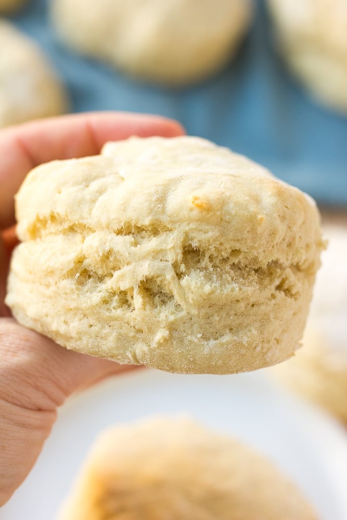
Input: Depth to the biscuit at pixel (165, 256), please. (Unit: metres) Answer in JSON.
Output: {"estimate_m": 0.17}
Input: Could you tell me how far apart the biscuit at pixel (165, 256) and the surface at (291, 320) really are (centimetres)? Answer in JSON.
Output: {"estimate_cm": 4}
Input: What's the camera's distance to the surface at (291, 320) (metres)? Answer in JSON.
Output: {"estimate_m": 0.18}
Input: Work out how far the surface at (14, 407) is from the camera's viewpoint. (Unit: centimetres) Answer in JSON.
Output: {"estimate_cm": 19}
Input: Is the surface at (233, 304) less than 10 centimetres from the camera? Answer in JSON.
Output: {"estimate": false}
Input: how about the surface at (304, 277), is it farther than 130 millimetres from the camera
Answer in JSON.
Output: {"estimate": true}
